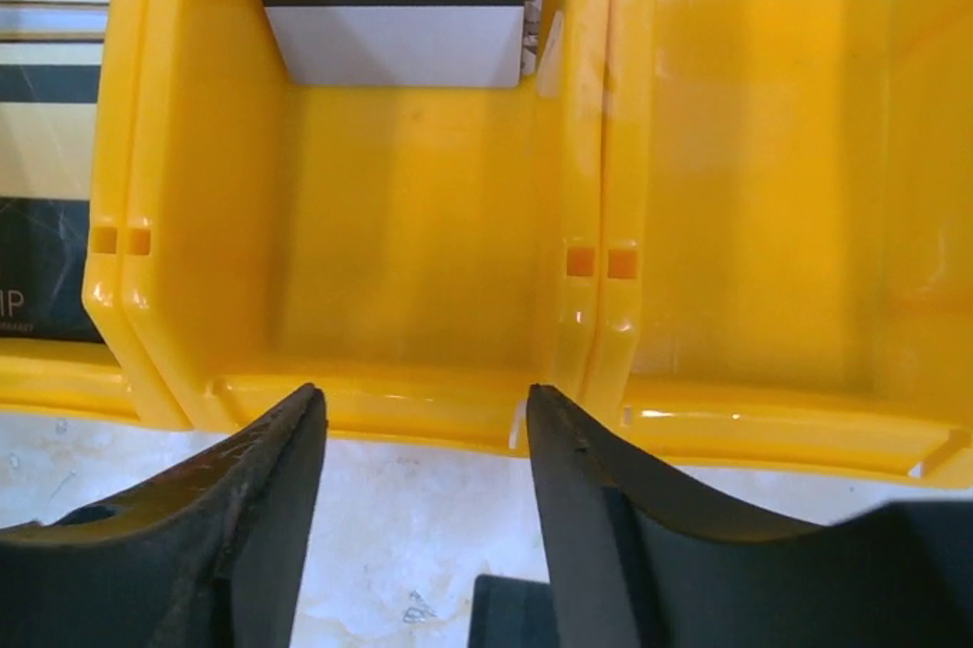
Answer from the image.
In the pointing direction, the distance still to close between the jaws and the dark card at [23, 234] is 9 cm.
The lateral offset of the dark card at [23, 234] from the gripper fingertips is 15 cm left.
